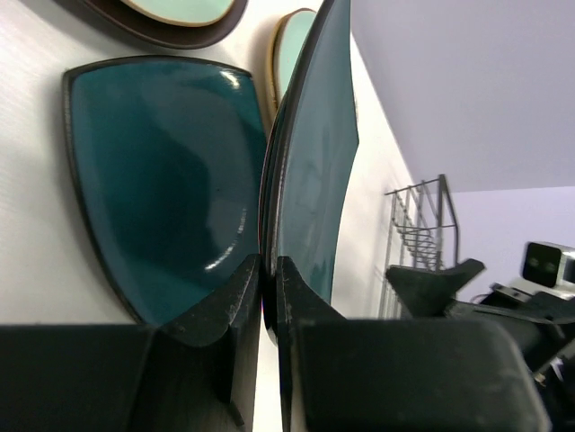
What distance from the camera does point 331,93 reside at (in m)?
0.16

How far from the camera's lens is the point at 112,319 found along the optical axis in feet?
0.70

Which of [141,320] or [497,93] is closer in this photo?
[141,320]

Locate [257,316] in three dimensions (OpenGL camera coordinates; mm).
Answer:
(-9, -31, -116)

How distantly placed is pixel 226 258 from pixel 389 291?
0.49 meters

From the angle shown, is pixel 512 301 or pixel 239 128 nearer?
pixel 239 128

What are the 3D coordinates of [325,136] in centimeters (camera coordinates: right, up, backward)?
(2.0, 4.0, -16.4)

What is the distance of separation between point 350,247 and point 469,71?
0.41 m

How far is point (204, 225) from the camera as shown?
26.3cm

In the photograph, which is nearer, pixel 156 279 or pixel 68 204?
pixel 68 204

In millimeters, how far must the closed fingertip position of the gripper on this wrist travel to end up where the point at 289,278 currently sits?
37

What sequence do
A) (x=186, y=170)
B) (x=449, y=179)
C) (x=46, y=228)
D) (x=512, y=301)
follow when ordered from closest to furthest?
(x=46, y=228)
(x=186, y=170)
(x=512, y=301)
(x=449, y=179)

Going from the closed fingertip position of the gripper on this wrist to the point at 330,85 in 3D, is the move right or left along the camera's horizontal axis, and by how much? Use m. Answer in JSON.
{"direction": "right", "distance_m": 0.026}

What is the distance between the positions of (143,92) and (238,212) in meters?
0.12

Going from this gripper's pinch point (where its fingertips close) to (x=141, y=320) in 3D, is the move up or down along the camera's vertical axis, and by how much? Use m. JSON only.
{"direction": "down", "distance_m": 0.045}

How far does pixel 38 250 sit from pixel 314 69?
0.17 m

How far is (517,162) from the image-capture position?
2.690 feet

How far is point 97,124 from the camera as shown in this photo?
7.55 inches

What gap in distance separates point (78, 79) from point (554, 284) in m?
0.42

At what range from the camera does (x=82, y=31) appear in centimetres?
20.4

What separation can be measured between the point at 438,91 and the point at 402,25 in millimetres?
167

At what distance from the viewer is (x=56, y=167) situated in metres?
0.19

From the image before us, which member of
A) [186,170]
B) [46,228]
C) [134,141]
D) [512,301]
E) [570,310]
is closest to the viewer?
[46,228]

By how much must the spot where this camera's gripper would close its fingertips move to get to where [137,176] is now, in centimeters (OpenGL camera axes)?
(-8.4, 4.5, -6.6)

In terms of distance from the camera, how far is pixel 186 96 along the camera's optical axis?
9.71 inches

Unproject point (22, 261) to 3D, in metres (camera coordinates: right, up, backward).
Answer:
(-0.132, -0.020, -0.175)

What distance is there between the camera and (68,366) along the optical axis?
0.03m
